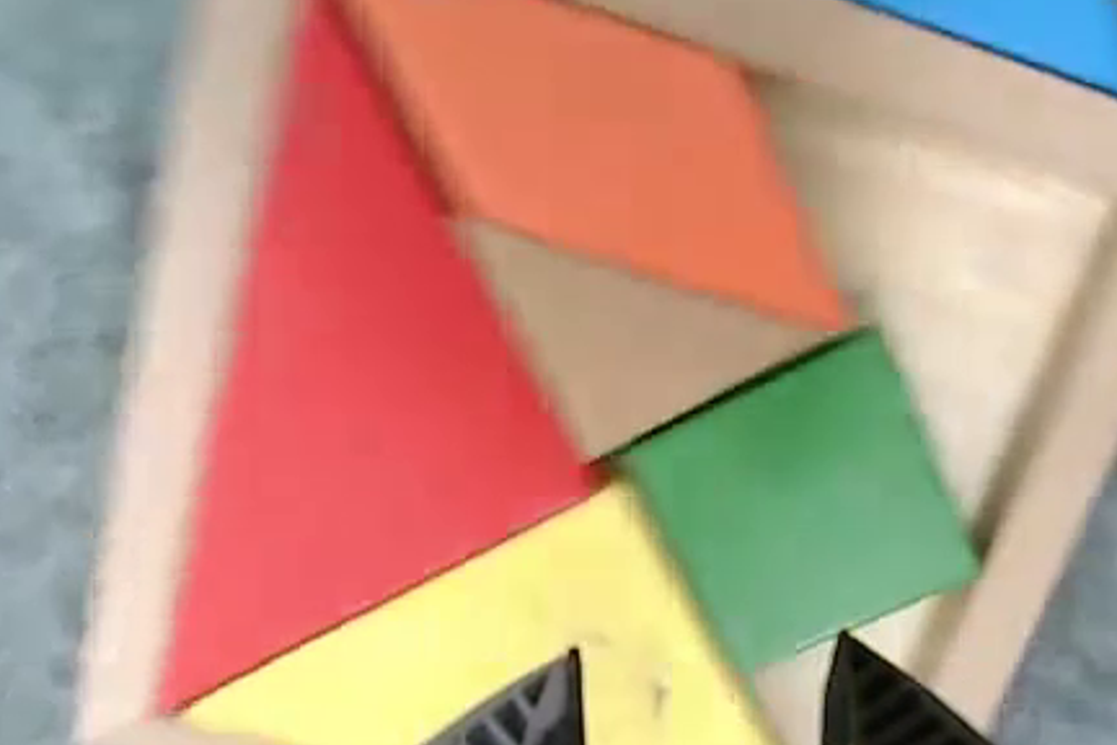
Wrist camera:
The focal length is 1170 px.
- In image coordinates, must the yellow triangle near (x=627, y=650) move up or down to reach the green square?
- up
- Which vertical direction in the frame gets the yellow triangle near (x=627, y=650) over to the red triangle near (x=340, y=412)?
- up
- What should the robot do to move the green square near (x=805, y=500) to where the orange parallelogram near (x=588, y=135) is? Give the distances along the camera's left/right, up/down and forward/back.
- left 2.5 cm / up 3.8 cm / back 1.8 cm
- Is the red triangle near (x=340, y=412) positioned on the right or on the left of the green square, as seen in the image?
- left
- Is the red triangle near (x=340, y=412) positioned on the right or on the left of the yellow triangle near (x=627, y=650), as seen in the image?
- left
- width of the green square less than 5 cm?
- yes
